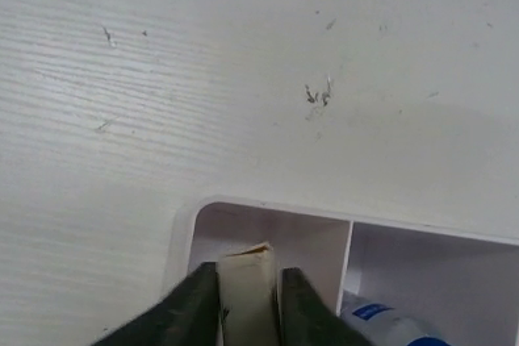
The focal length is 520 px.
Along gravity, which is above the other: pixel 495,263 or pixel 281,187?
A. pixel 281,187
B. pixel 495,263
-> B
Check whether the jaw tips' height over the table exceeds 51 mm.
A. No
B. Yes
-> B
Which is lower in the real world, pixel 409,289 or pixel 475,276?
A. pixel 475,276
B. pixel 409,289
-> B
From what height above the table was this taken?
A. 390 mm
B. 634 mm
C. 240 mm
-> C
